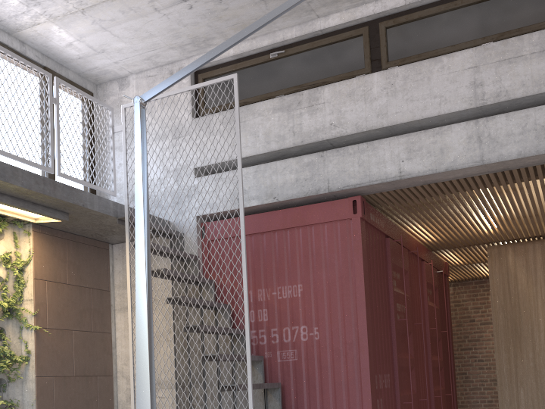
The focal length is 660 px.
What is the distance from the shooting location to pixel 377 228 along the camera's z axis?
7.45m

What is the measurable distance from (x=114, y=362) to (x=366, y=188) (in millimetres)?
3545

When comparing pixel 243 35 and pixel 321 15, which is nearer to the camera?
pixel 243 35

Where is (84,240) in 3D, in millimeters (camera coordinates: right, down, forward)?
(-2137, 408, 7581)

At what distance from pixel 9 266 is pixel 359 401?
12.4 feet

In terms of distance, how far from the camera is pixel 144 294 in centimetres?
309

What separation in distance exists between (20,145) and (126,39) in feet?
5.34

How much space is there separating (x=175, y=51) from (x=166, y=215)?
1.84m

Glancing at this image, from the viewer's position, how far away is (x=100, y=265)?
7.75 metres

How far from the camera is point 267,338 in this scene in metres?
7.06

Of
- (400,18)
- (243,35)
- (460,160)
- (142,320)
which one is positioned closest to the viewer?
(142,320)

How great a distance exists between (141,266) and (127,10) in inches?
184

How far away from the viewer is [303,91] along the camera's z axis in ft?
24.2

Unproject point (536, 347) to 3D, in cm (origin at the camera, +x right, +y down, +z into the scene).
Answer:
(379, 203, 936)

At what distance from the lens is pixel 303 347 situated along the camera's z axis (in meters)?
6.86

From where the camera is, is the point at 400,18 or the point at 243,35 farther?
the point at 400,18

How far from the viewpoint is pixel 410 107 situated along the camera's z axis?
6.82 m

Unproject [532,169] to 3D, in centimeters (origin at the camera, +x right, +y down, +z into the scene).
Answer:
(251, -32, 661)

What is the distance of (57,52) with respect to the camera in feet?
25.8

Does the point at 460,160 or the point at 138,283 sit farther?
the point at 460,160

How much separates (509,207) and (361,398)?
10.4 ft

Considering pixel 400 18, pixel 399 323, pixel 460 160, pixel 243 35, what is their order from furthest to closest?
1. pixel 399 323
2. pixel 400 18
3. pixel 460 160
4. pixel 243 35

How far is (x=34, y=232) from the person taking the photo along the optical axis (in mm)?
6897
